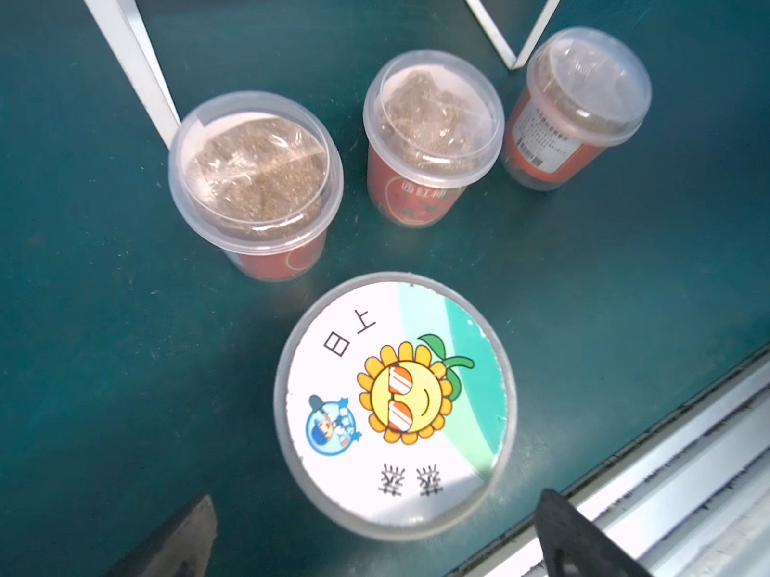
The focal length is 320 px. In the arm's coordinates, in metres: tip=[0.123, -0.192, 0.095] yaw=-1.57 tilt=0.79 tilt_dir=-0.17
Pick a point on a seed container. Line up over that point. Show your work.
Seed container: pixel (393, 399)
Where the gripper would land: (374, 493)
Error right in the picture ~ 0.007 m
Error up in the picture ~ 0.025 m
Picture right, in the arm's axes = (cos(yaw), sin(yaw)) = (cos(-1.57), sin(-1.57)) = (0.001, -1.000)
Picture up, in the arm's axes = (-sin(yaw), cos(yaw)) = (1.000, 0.001)
Move = error right * picture right + error up * picture up = 0.007 * (0.001, -1.000) + 0.025 * (1.000, 0.001) = (0.025, -0.007) m
Target = tip + move = (0.123, -0.192) + (0.025, -0.007) = (0.148, -0.199) m
Length of the move = sqrt(0.025**2 + (-0.007)**2) = 0.026 m
Already lined up (within 0.02 m)? 0.026 >= 0.02, so no
